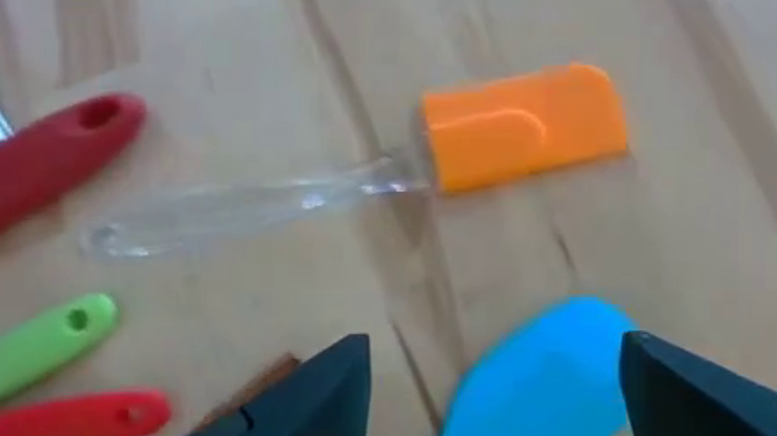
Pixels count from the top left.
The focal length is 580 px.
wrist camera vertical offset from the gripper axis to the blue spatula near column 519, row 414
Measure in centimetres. Moving 4.1 centimetres down aligns it.
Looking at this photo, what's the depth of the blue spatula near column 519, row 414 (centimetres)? Somewhere near 16.3 centimetres.
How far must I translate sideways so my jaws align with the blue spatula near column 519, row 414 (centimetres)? Looks like 0.8 centimetres right.
